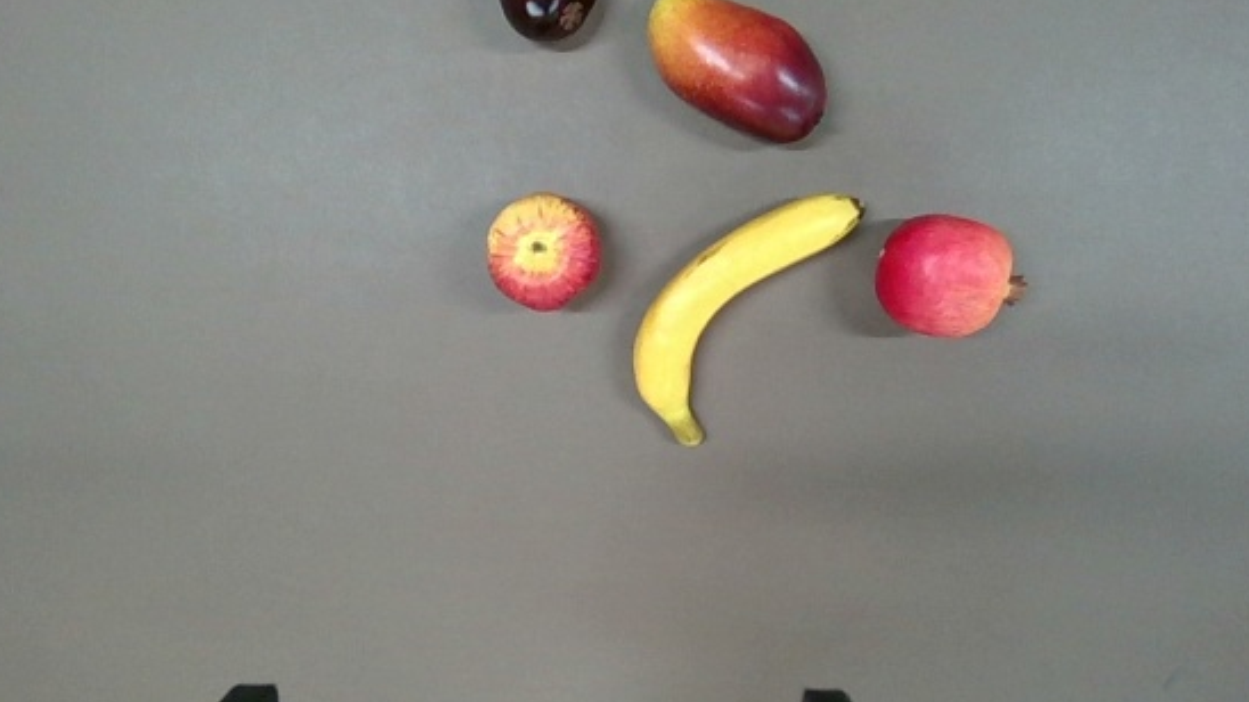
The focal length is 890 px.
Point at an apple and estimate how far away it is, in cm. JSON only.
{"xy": [545, 249], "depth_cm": 53.4}
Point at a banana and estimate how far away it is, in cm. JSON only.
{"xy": [798, 231], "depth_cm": 54.7}
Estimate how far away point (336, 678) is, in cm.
67.2
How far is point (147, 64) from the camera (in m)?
0.594
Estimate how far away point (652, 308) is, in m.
0.574
